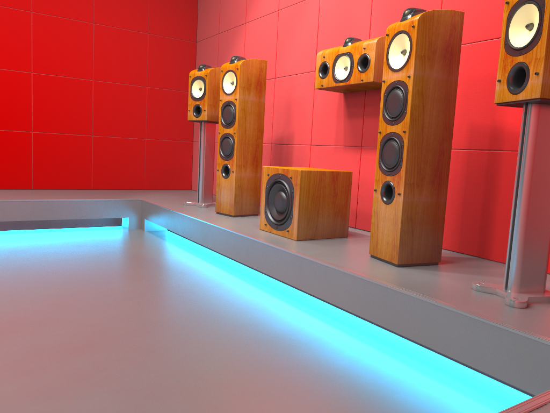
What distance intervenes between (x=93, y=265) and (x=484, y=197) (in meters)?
2.09

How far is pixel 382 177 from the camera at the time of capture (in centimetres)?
204

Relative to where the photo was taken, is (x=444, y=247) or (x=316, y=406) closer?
(x=316, y=406)

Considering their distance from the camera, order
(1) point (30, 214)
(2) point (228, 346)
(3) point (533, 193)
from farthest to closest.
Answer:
1. (1) point (30, 214)
2. (2) point (228, 346)
3. (3) point (533, 193)

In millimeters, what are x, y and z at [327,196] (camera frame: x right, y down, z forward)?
(276, -52, 2486)

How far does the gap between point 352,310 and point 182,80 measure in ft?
11.9

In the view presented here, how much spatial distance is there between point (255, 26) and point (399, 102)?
2.31 metres

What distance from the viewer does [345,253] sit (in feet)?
7.16

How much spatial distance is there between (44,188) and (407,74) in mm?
3494

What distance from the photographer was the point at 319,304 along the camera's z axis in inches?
87.1

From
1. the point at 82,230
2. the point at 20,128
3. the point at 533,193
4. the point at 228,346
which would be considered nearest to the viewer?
the point at 533,193

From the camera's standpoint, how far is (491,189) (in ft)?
7.15

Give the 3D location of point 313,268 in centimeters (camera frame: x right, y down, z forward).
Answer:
(16, 26, 201)

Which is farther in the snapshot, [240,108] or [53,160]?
[53,160]

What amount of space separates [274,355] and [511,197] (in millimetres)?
1272

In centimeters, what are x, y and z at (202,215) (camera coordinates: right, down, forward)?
(-48, 6, 313)

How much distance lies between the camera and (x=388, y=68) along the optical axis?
201 centimetres

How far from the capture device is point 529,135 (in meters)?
1.52

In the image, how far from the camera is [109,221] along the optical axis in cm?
398

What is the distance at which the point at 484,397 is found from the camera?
1416 millimetres

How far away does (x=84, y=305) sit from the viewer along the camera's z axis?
2.02m

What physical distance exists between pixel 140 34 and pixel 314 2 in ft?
6.64

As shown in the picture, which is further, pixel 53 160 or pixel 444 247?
pixel 53 160
